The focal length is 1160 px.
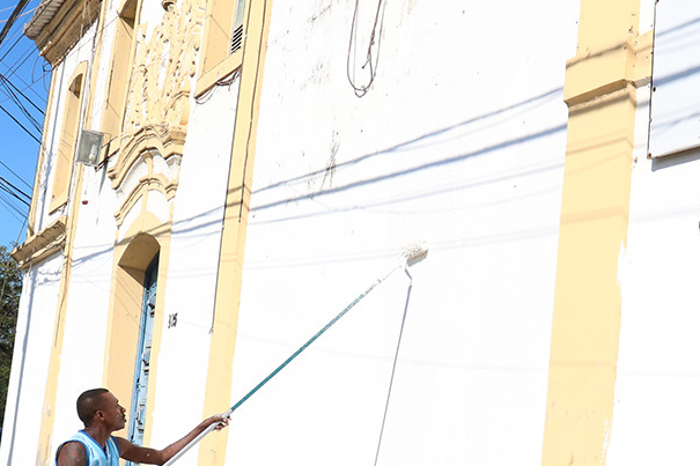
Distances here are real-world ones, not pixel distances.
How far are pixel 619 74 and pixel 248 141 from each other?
461 cm

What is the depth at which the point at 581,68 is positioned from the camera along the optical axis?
216 inches

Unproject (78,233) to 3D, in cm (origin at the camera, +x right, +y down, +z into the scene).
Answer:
(-353, 0, 1524)

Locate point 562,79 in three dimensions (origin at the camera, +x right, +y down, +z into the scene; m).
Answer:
(1.05, -0.76, 5.76)

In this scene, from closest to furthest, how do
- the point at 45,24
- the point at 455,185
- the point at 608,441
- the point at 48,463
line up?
1. the point at 608,441
2. the point at 455,185
3. the point at 48,463
4. the point at 45,24

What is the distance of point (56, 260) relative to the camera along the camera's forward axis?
1666 cm

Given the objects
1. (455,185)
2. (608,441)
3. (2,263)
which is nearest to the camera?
(608,441)

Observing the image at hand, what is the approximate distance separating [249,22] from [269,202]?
1.80 meters

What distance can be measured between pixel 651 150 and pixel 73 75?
14002 millimetres

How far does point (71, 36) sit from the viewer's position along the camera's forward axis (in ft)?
60.0

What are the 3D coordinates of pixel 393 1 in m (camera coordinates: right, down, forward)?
(0.29, -1.50, 7.63)

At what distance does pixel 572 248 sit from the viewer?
5358mm

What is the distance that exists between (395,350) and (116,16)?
30.7ft

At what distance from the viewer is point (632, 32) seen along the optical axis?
206 inches

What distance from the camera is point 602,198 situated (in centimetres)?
522

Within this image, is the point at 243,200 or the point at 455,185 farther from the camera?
the point at 243,200

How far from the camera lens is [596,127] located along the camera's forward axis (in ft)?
17.6

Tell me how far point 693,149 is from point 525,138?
1.31m

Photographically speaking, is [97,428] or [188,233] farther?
[188,233]

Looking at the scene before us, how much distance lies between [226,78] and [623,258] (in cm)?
590

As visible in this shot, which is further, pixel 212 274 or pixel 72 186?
pixel 72 186

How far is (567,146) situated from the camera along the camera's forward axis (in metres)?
5.55

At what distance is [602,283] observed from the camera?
5.13m
